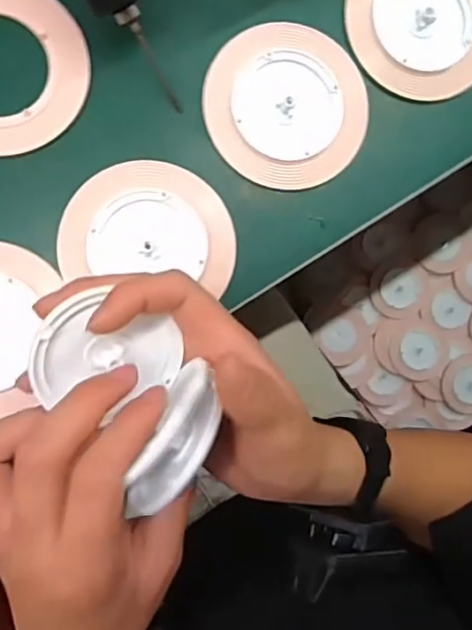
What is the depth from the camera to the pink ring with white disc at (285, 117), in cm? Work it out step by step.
Edges: (285, 21), (285, 192)
Real size across the view ≈ 10.6 cm
Apparent size = 192 - 21 = 171 px
Focal length ≈ 530 px
Distance = focal length · real size / apparent size = 530 · 10.6 / 171 = 32.9 cm
